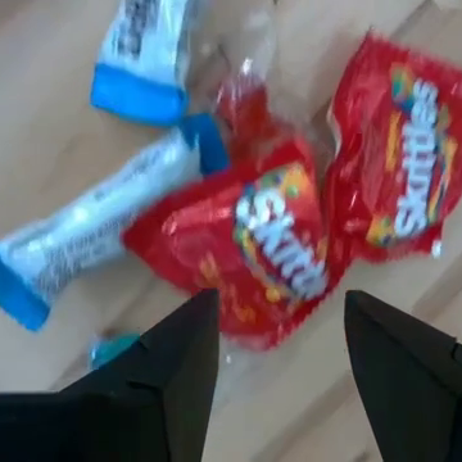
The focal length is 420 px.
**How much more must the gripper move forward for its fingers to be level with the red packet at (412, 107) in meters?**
0.057 m

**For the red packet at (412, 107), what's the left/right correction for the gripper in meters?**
right 0.049 m

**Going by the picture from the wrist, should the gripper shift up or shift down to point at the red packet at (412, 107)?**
up

